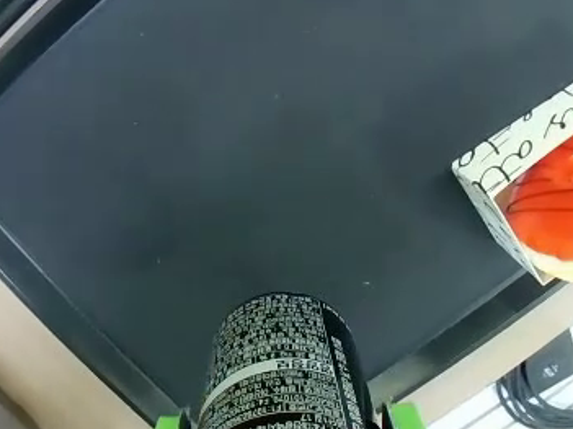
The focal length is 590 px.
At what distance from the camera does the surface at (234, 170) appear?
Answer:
It's about 10.8 inches away.
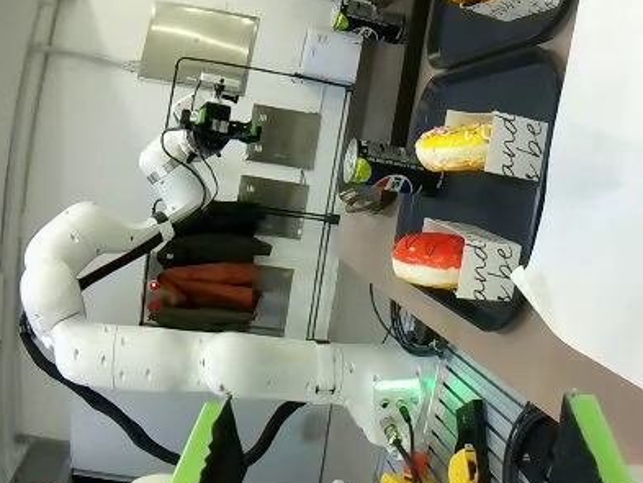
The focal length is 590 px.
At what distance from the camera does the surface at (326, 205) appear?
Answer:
It's about 184.6 inches away.
